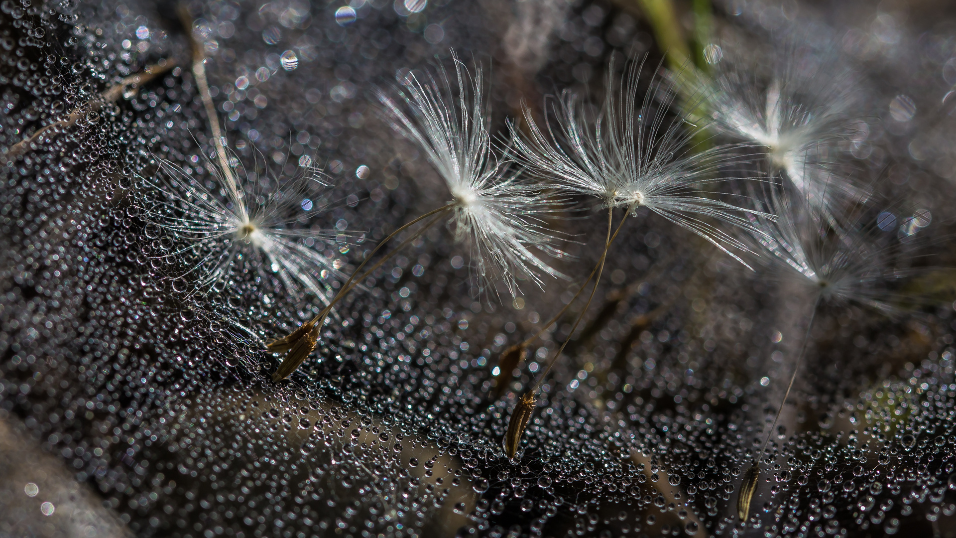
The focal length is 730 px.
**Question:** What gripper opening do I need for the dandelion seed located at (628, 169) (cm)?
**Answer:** Maybe 1.3 cm.

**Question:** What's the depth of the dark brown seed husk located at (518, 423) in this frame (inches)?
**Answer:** Around 1.3 in.

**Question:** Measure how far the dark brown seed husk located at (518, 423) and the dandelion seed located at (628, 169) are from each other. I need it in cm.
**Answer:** It's about 1.3 cm.

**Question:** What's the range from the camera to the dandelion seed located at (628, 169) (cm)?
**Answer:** I'd estimate 3.5 cm.

